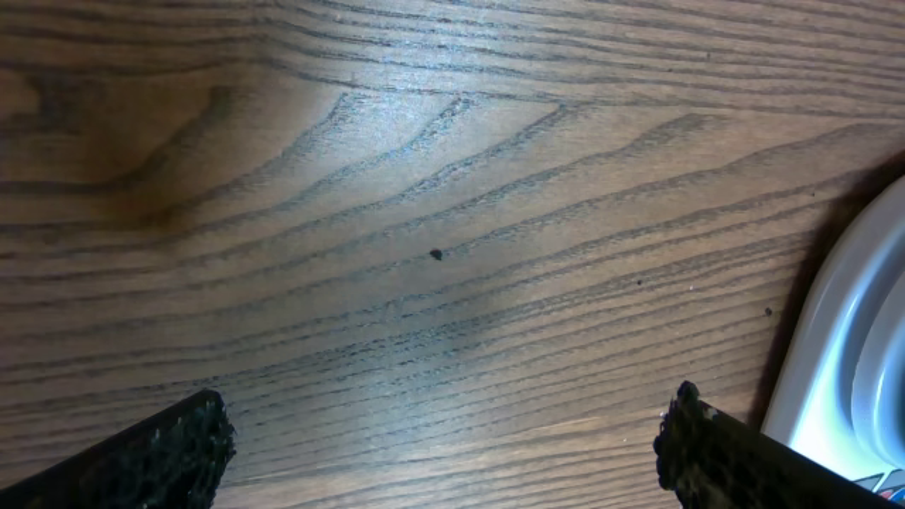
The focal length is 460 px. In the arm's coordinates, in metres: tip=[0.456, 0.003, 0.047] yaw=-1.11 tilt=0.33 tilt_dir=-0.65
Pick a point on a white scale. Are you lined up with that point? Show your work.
White scale: pixel (837, 403)
Where the gripper would land: (401, 311)
Error right in the image ≈ 0.189 m
Error up in the image ≈ -0.060 m
Image right, in the arm's axes = (cos(yaw), sin(yaw)) = (cos(-1.11), sin(-1.11)) = (0.445, -0.896)
Image up, in the arm's axes = (-sin(yaw), cos(yaw)) = (0.896, 0.445)
Move = error right * image right + error up * image up = 0.189 * (0.445, -0.896) + (-0.060) * (0.896, 0.445) = (0.030, -0.196) m
New position = tip + move = (0.456, 0.003) + (0.030, -0.196) = (0.486, -0.193) m
Distance to move = sqrt(0.030^2 + (-0.196)^2) = 0.198 m
Lined up (within 0.02 m)? 0.198 >= 0.02, so no
